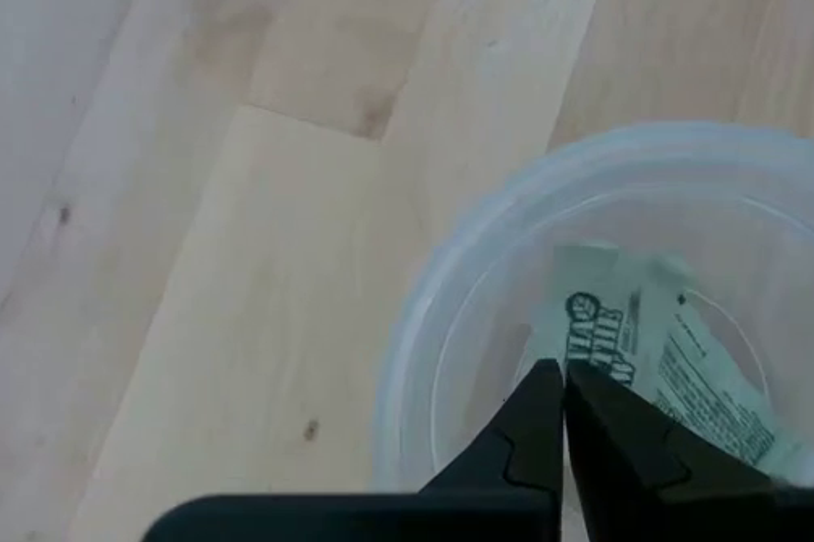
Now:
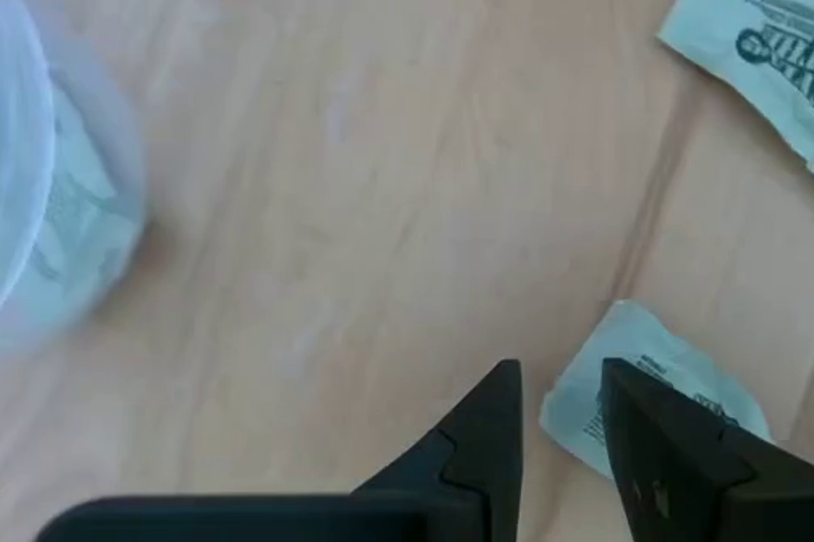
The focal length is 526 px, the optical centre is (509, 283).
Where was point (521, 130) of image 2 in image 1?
out of view
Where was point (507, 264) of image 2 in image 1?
out of view
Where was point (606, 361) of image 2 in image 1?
on the gripper
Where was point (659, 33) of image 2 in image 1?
out of view
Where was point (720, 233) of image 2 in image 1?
out of view
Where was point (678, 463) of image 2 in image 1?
on the gripper
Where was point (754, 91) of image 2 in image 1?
out of view
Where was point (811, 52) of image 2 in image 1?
out of view
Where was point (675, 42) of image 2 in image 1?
out of view
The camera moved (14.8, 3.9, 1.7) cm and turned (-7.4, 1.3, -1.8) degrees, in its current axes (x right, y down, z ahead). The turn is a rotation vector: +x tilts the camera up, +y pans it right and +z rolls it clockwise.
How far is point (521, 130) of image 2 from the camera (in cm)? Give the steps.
In image 1: out of view, so can't triangulate
Depth by eye ~ 11.1 cm
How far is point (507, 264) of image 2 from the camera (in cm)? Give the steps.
In image 1: out of view, so can't triangulate
Depth by eye ~ 11.1 cm
